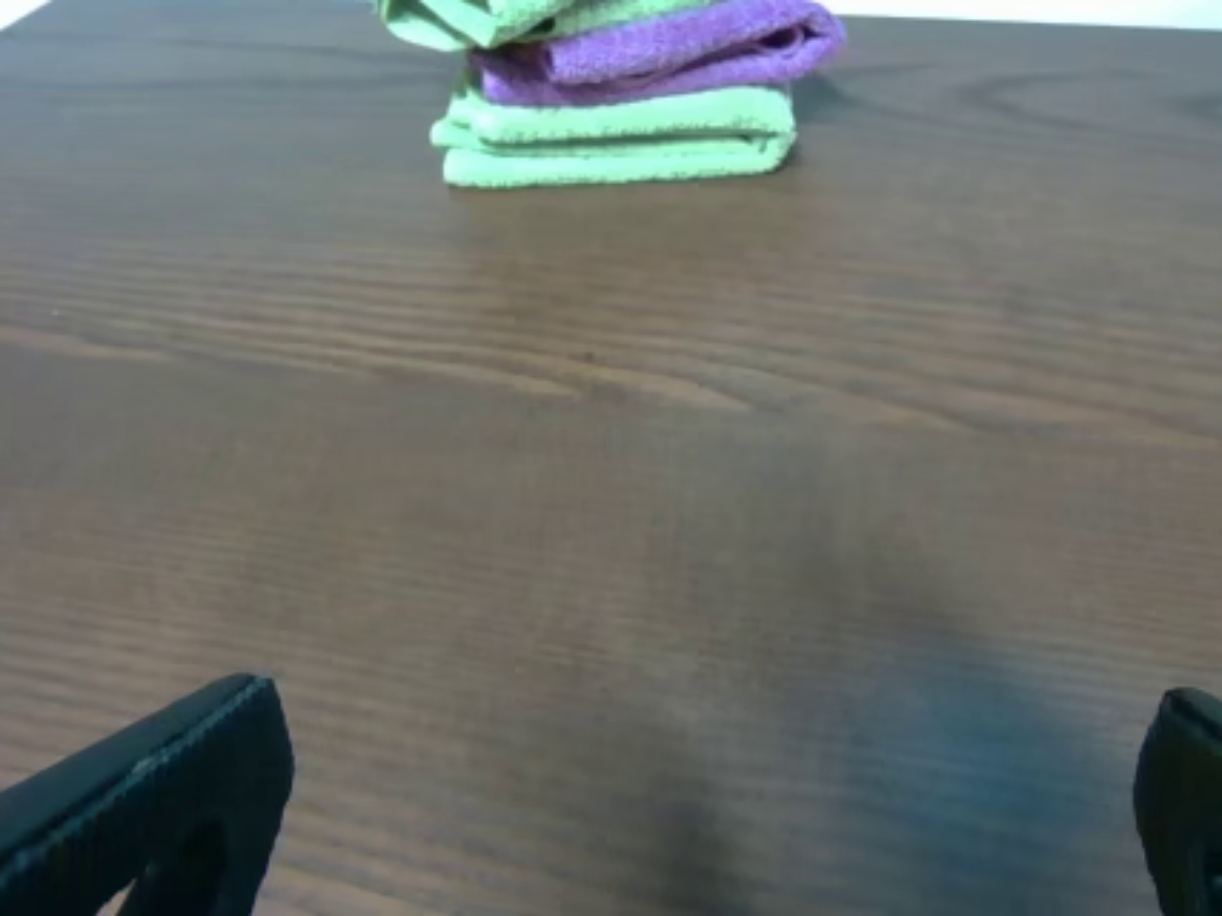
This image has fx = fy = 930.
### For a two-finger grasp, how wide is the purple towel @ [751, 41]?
About 1.2 inches across.

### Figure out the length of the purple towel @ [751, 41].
Somewhere around 6.2 inches.

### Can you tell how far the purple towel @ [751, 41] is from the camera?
That's 16.5 inches.

